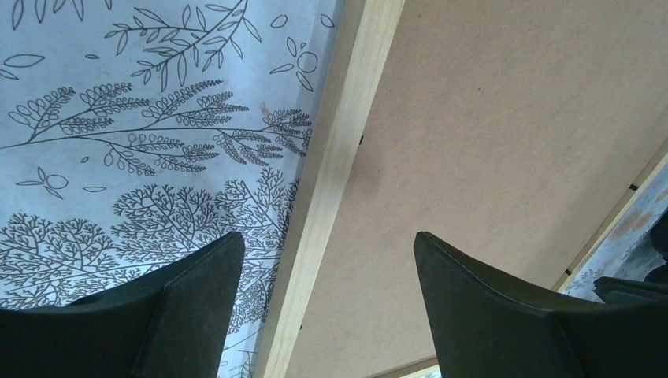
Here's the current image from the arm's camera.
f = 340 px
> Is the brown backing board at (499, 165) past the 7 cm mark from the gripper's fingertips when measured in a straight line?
yes
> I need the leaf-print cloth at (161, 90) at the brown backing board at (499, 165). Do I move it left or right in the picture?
right
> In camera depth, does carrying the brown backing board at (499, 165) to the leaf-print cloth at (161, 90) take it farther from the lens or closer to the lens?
closer
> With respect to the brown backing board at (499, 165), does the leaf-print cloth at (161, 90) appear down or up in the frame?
up
